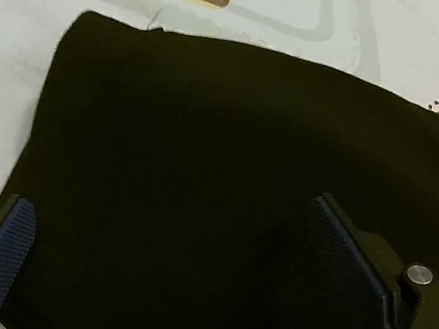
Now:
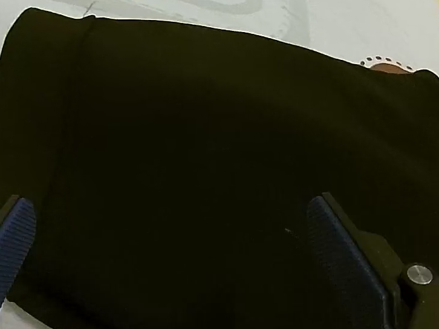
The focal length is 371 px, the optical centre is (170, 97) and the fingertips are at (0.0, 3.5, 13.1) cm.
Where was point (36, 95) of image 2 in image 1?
[89, 114]
